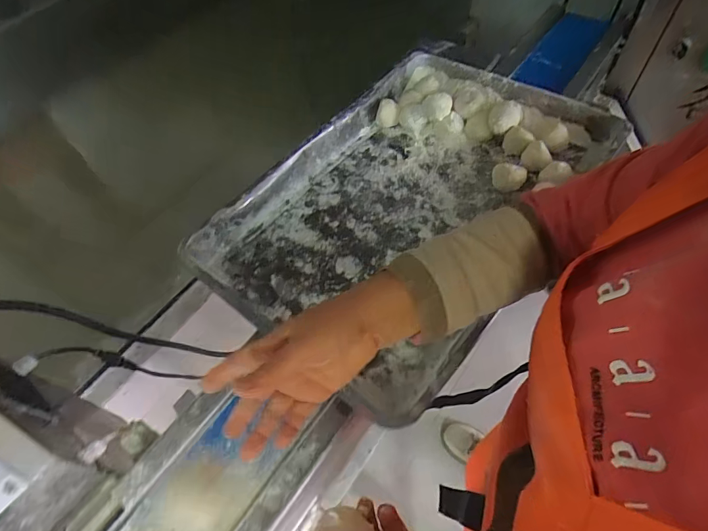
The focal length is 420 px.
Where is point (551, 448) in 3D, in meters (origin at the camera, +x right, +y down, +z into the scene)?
(0.116, 0.108, 0.250)

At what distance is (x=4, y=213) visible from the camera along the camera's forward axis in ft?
4.514

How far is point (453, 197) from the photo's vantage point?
661 millimetres

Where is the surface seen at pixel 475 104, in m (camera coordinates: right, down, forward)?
(0.205, -0.272, 0.714)

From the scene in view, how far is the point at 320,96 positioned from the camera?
0.991 meters

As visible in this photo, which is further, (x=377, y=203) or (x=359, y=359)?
(x=377, y=203)

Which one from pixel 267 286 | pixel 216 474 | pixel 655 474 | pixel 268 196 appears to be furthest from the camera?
pixel 268 196

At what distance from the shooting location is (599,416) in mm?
234

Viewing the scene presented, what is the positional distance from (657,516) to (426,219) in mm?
492

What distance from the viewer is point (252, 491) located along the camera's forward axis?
460 millimetres

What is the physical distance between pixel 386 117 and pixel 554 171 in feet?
1.008

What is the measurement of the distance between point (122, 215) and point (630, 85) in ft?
5.487

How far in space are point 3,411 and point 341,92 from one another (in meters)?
0.892

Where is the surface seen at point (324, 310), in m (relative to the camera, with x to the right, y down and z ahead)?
(-0.023, 0.035, 0.327)

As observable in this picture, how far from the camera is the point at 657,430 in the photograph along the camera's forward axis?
0.211 m

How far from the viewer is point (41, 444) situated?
422mm

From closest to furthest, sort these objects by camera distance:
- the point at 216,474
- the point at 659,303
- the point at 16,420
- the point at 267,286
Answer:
the point at 659,303, the point at 216,474, the point at 16,420, the point at 267,286

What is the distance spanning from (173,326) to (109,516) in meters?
0.704

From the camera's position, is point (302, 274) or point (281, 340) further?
point (302, 274)

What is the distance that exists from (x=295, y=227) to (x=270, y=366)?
37.8 centimetres

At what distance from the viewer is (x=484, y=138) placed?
724mm

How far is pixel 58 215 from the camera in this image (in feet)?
4.752
